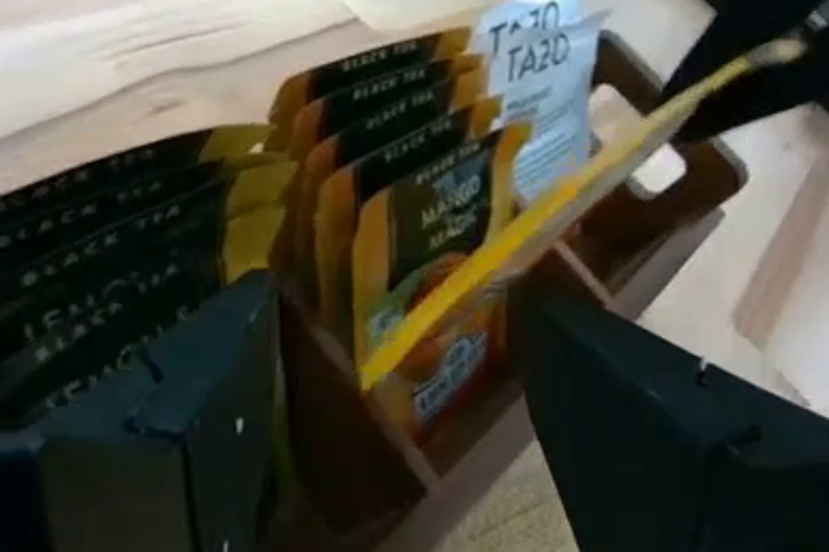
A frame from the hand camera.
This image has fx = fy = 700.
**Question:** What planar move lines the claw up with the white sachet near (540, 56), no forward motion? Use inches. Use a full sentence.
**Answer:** To point right at the white sachet near (540, 56), I need to shift 1.9 in to the right and 0.8 in up.

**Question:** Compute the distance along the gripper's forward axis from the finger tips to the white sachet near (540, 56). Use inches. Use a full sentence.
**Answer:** The approach depth from the fingertips to the white sachet near (540, 56) is about 4.2 in.

